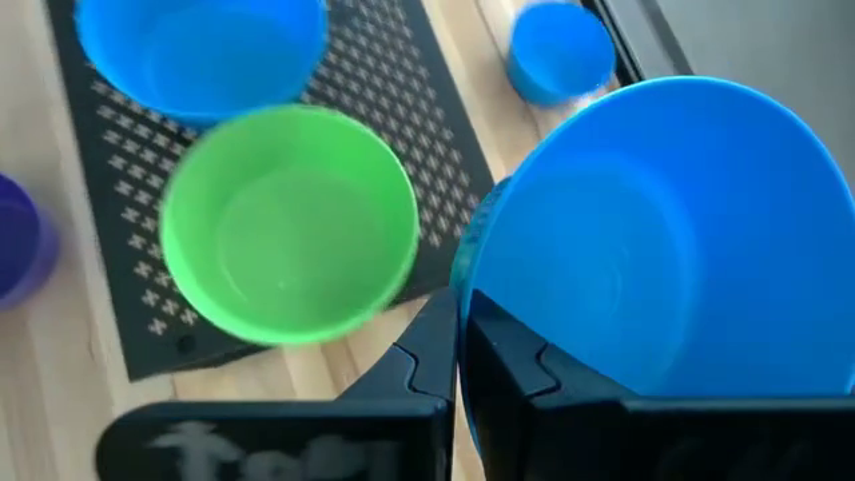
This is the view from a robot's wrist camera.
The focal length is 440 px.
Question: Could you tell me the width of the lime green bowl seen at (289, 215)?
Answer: Approximately 11.7 cm

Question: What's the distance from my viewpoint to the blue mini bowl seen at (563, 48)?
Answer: Approximately 49.7 cm

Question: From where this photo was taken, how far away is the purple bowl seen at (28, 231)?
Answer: Approximately 35.5 cm

